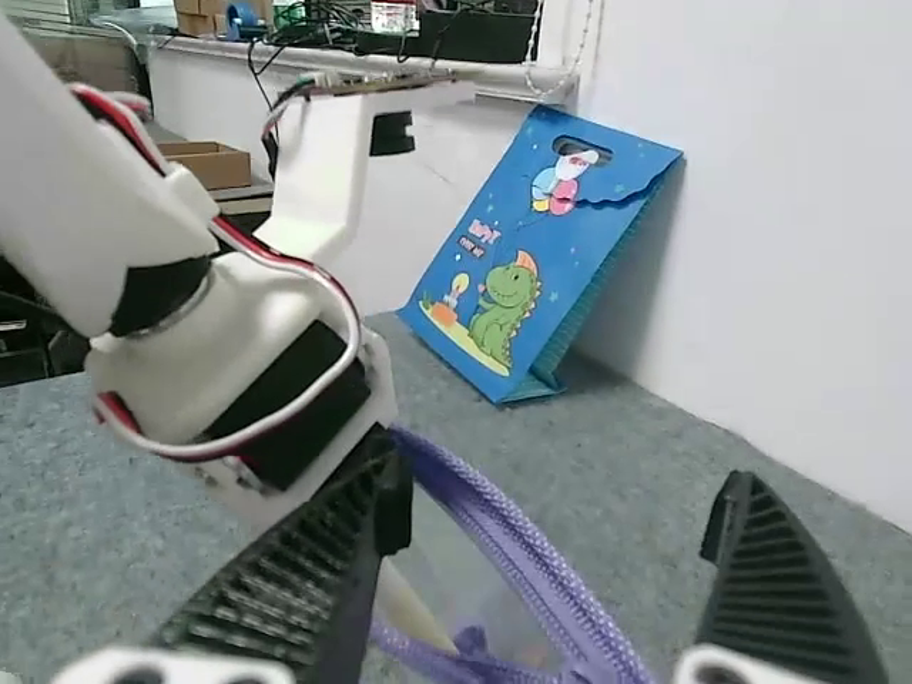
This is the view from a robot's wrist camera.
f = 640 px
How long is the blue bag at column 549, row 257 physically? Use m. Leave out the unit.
0.256

